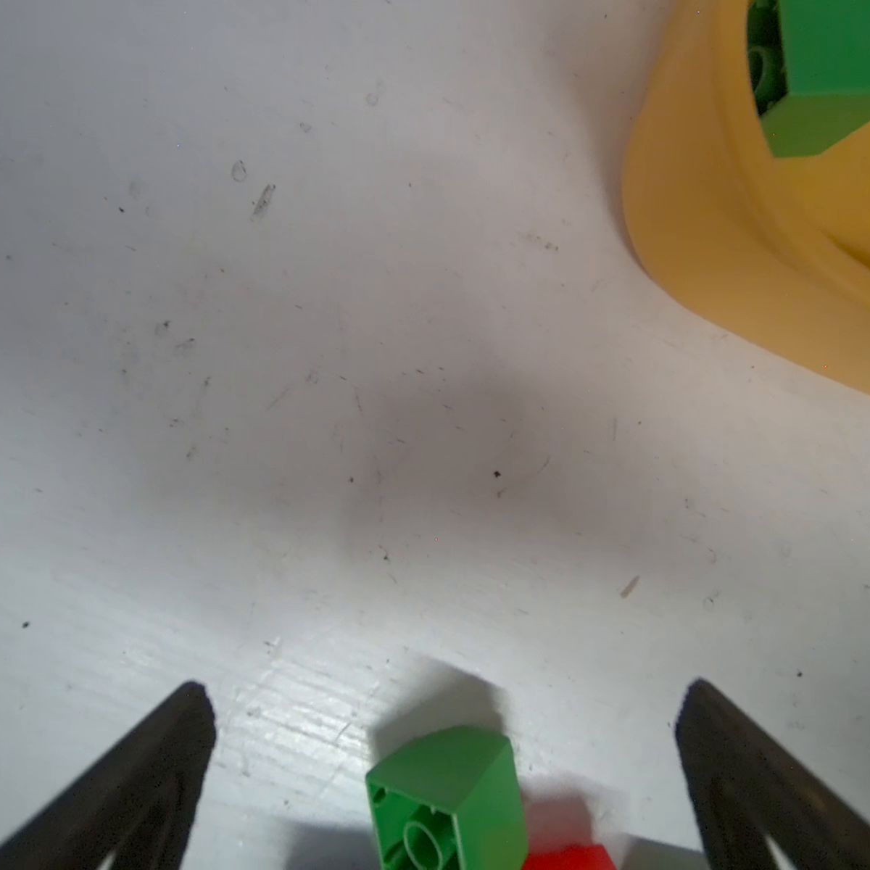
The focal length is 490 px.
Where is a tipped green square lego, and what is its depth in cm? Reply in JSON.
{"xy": [445, 798], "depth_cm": 12.2}
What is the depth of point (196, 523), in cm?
14.0
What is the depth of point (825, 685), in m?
0.166
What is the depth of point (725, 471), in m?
0.162
